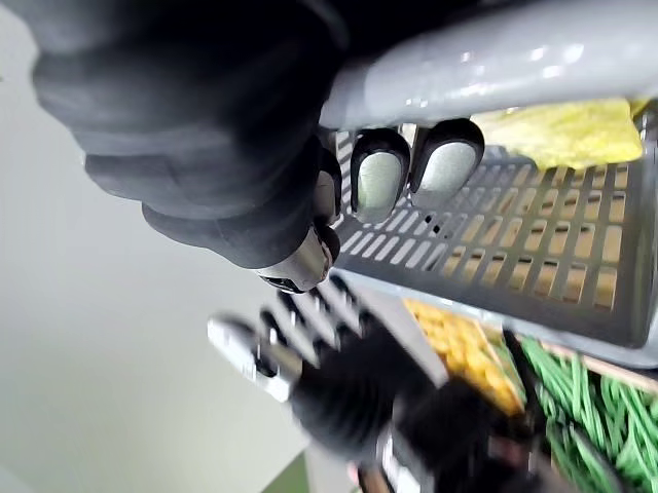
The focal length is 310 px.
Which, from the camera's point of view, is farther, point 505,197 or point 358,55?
point 505,197

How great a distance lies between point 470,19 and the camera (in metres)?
0.051

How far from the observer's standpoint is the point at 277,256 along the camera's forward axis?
86 mm

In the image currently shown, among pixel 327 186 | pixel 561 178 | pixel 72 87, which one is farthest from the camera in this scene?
pixel 561 178

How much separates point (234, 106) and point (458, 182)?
0.076 metres

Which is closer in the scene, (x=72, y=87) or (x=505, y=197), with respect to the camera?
(x=72, y=87)

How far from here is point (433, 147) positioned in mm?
89

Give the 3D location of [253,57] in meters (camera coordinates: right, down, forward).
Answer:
(-0.010, -0.029, 0.045)

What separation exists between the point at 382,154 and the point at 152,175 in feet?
0.190

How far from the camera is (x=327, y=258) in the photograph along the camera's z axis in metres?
0.115

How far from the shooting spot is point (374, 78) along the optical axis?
0.061 m

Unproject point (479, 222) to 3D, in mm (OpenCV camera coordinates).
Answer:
(148, -32, 292)

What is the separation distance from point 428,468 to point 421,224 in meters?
0.224

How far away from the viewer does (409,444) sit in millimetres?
162

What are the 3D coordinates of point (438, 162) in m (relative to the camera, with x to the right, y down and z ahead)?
(0.035, -0.028, 0.092)

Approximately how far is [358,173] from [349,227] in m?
0.271

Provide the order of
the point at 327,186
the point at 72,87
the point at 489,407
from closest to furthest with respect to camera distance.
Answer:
the point at 72,87 < the point at 327,186 < the point at 489,407

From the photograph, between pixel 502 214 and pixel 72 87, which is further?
pixel 502 214

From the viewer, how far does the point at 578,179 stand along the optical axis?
27.5 cm

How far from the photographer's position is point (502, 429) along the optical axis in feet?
0.568

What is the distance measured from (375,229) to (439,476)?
23.6 centimetres

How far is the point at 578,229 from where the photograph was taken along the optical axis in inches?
9.55

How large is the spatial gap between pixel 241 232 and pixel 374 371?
0.600 feet
